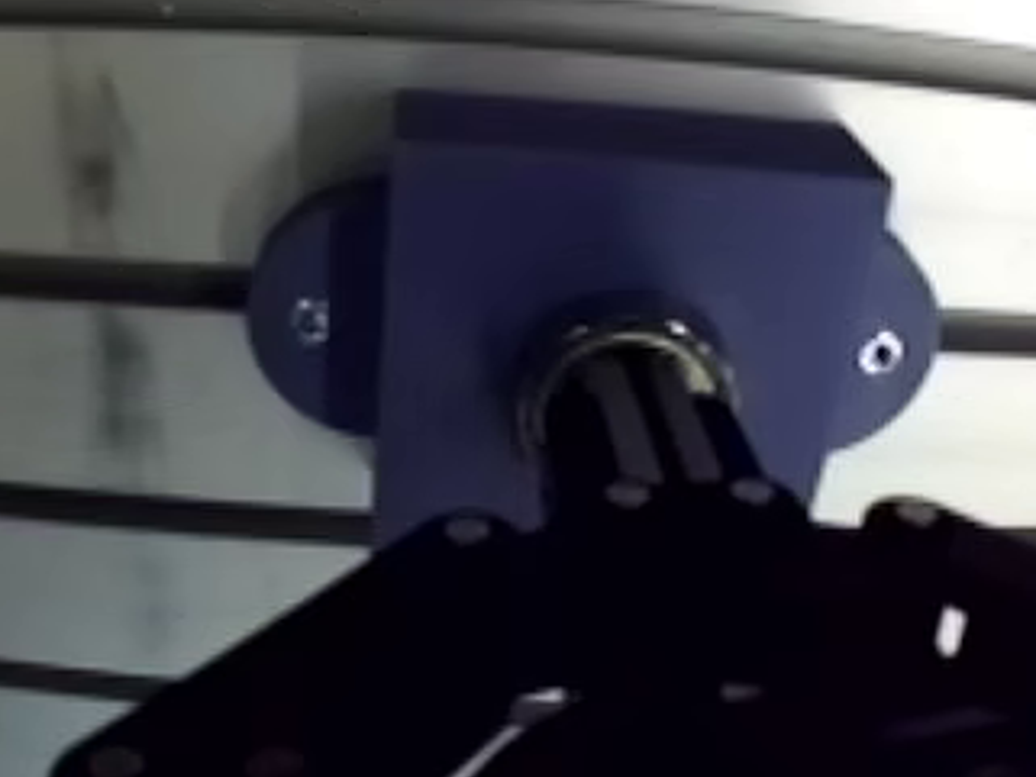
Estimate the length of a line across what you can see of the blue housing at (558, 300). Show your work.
Real size ≈ 11.3 cm
Opposite edges: (250, 331), (915, 266)
Apparent size = sqrt((915 - 250)^2 + (331 - 266)^2) = 668 px
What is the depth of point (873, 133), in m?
0.196
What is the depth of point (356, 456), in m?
0.227
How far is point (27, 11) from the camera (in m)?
0.195
